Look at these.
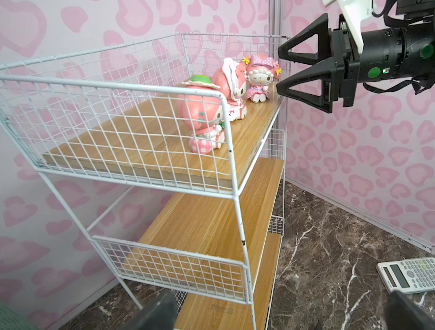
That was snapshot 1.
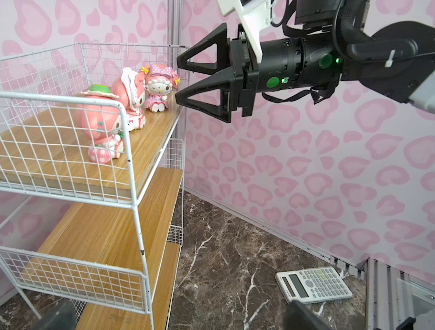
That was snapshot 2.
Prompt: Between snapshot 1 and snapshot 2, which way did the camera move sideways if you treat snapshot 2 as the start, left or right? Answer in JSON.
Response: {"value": "left"}

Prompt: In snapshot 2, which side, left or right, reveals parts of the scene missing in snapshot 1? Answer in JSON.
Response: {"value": "right"}

